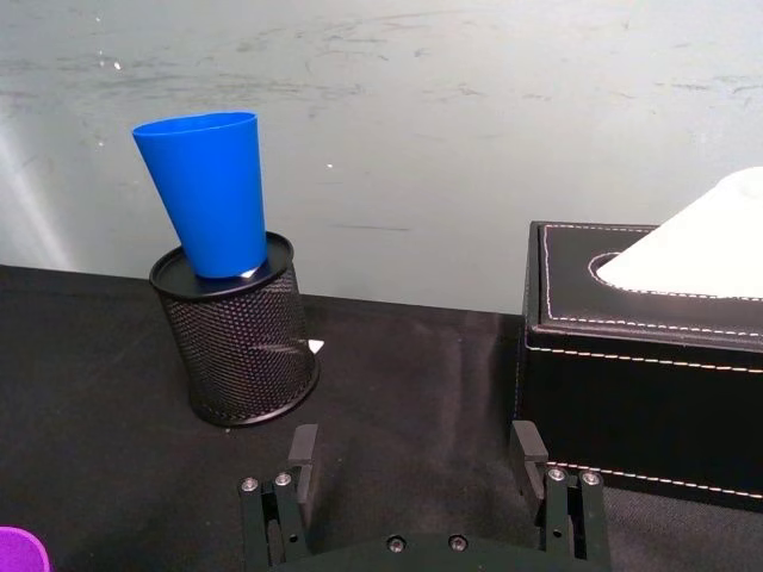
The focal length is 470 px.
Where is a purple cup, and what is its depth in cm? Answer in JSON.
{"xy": [22, 553], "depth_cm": 16.7}
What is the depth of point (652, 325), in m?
0.201
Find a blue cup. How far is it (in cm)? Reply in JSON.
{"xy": [203, 157], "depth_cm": 22.5}
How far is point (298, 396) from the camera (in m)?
0.308
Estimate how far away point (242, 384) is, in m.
0.280
